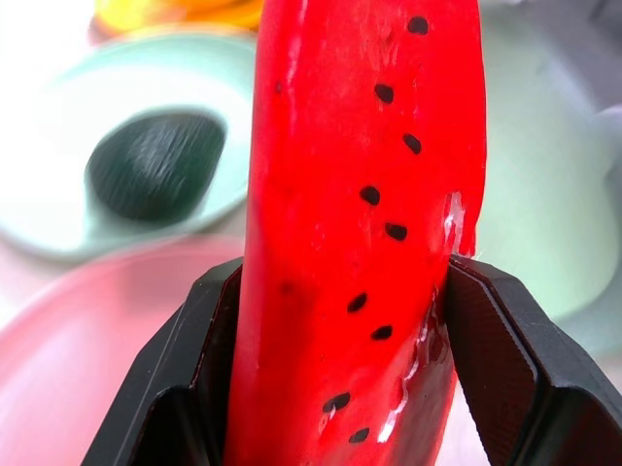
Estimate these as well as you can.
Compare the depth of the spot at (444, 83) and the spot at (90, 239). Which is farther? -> The spot at (90, 239) is further away.
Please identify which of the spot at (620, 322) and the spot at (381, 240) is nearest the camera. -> The spot at (381, 240), it seems.
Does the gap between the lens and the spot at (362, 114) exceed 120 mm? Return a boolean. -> False
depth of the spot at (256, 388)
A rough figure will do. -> Depth: 63 mm.
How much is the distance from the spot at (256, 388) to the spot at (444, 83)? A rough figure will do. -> Around 71 mm, point to point.
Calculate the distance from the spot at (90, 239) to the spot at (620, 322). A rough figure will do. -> 259 mm or so.
